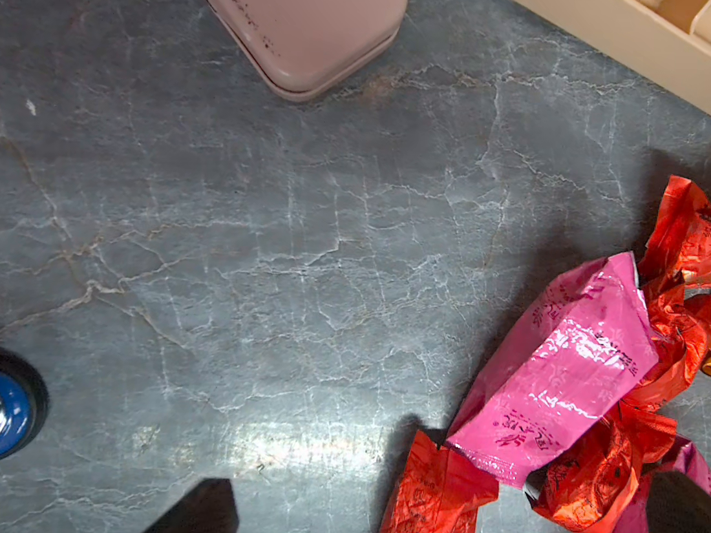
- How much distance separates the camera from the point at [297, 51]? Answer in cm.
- It's roughly 17.9 centimetres from the lens.
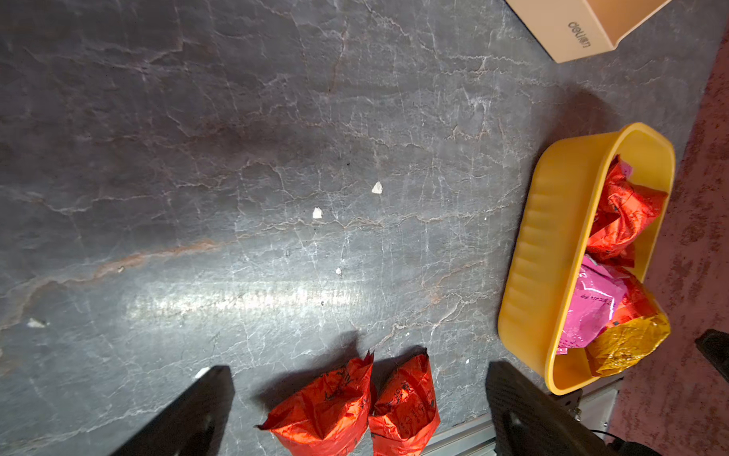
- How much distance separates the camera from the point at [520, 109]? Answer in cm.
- It's roughly 25.2 centimetres from the lens.
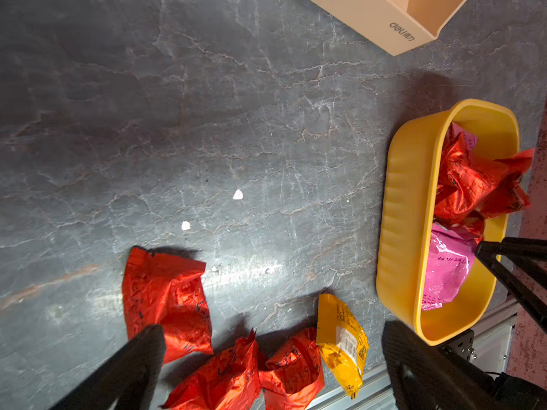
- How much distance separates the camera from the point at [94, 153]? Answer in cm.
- It's roughly 15.2 centimetres from the lens.
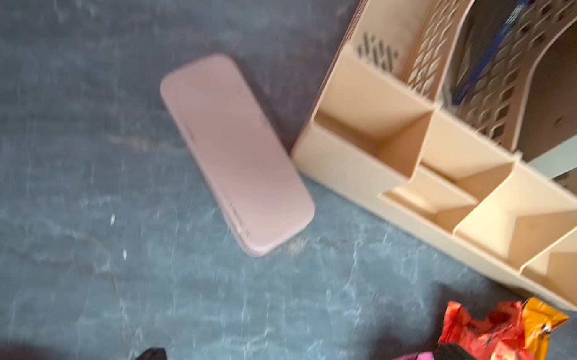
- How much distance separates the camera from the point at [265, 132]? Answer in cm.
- It's roughly 25.1 centimetres from the lens.
